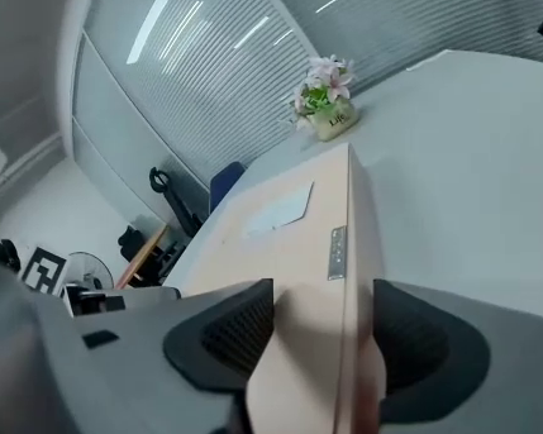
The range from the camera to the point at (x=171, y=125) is 108 cm.
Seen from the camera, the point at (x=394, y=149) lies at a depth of 23 cm.
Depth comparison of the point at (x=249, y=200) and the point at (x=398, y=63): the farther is the point at (x=398, y=63).
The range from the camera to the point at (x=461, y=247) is 10 cm.
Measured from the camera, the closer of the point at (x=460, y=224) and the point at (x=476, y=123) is the point at (x=460, y=224).
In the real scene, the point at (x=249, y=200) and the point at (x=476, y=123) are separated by 30 cm, point to point.
